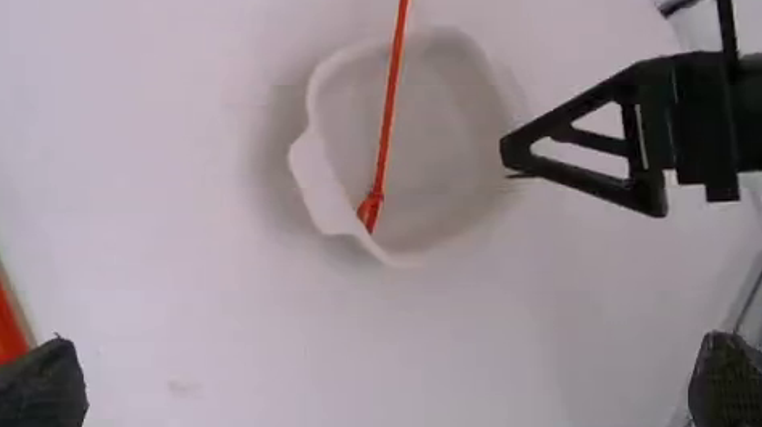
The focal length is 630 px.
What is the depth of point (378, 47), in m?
0.423
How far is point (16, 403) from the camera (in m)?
0.077
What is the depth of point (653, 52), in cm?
81.3
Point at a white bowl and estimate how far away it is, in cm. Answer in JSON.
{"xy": [454, 111], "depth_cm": 50.0}
